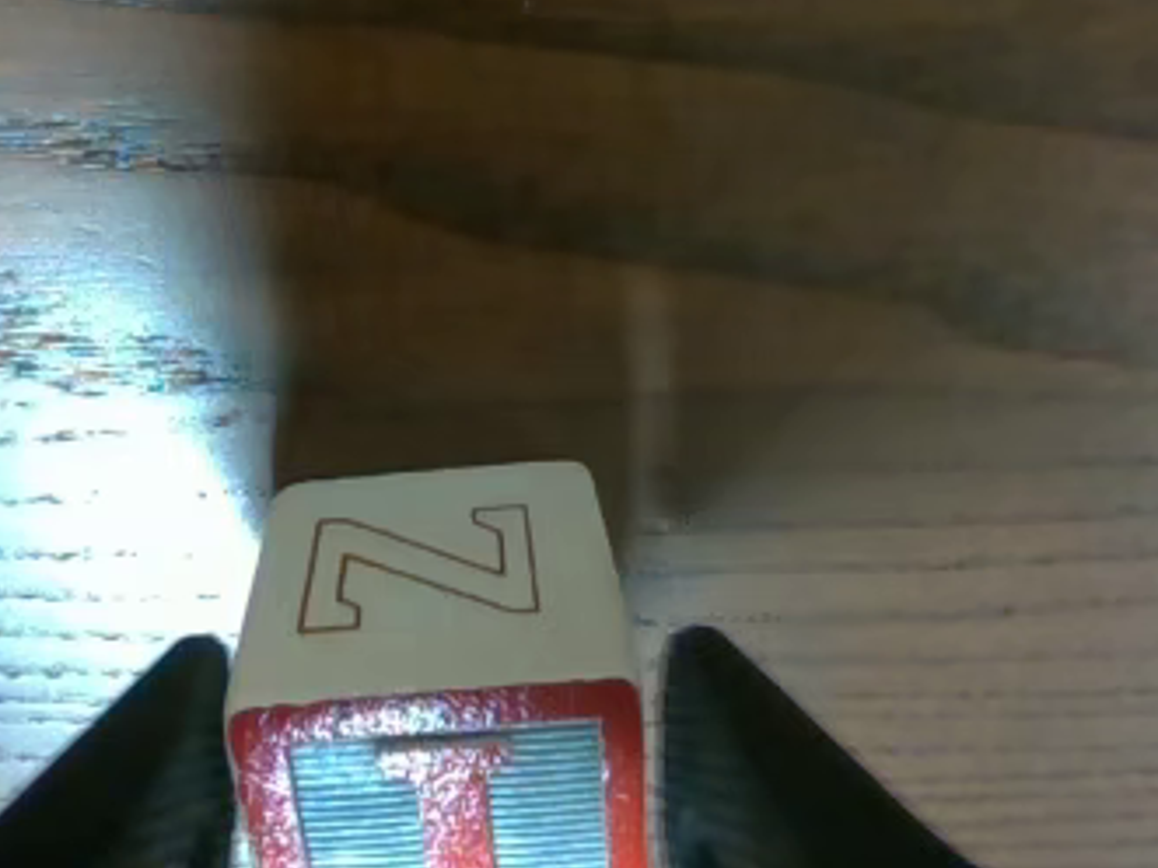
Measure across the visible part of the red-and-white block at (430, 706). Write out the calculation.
True size ~ 2.9 cm
Opposite edges: (228, 715), (637, 698)
Apparent size = sqrt((637 - 228)**2 + (715 - 698)**2) = 409 px
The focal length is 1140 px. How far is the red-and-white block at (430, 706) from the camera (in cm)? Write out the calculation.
Depth = focal length * true size / apparent size = 1140 * 2.9 / 409 = 8.1 cm
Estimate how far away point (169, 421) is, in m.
0.11
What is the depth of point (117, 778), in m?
0.07
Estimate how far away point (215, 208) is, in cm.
9.8
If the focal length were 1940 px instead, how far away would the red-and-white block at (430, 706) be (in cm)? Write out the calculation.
Depth = focal length * true size / apparent size = 1940 * 2.9 / 409 = 13.8 cm
